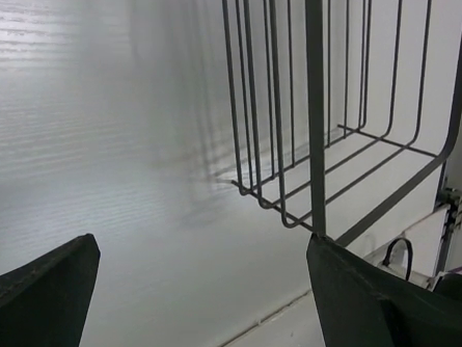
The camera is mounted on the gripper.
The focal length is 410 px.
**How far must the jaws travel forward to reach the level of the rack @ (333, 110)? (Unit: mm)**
267 mm.

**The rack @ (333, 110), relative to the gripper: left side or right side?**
Right.

